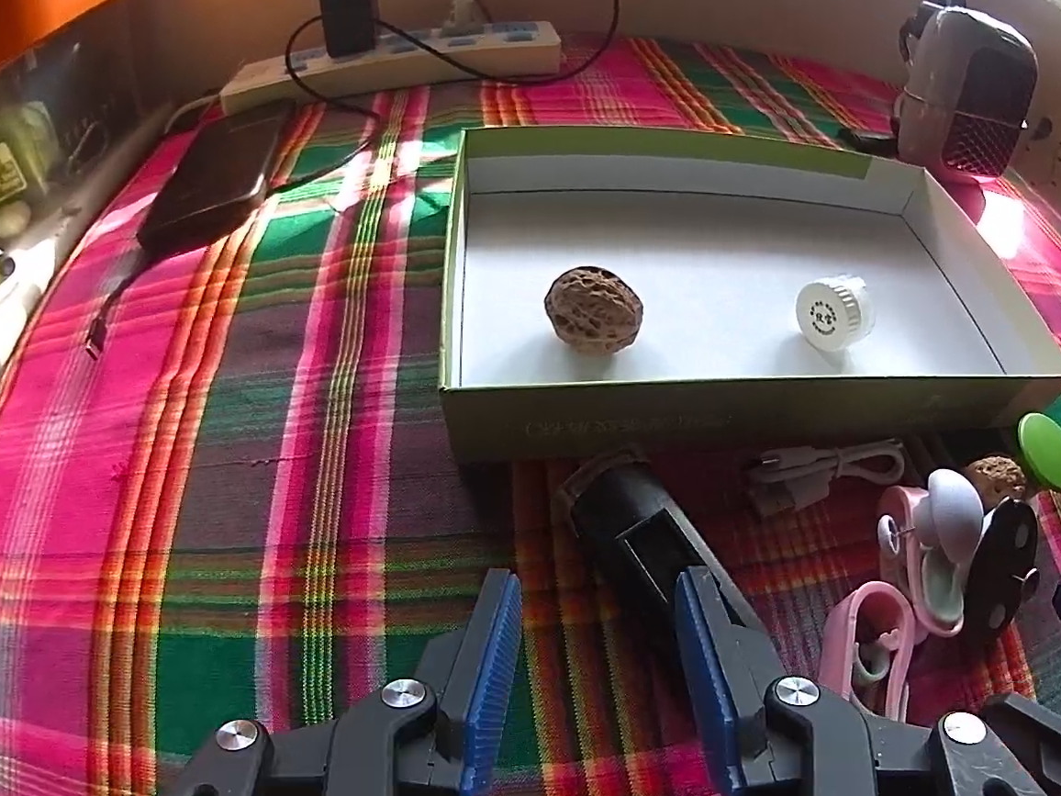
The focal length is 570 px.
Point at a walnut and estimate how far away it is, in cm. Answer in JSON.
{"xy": [593, 307], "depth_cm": 17.0}
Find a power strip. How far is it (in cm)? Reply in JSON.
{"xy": [506, 50], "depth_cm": 32.4}
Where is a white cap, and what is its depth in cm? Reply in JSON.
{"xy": [832, 307], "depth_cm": 18.8}
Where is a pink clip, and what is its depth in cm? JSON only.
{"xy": [873, 605], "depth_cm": 13.4}
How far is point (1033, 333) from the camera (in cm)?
19.1
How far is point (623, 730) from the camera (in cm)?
12.8
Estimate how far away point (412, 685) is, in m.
0.08
